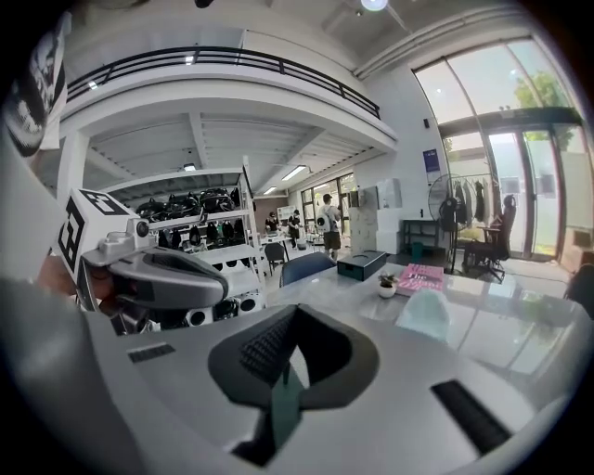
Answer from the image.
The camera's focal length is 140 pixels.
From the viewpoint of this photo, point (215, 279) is 0.108 metres away.
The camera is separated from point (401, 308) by 0.337 metres.
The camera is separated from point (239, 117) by 1.559 metres.
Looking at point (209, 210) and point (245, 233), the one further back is point (245, 233).
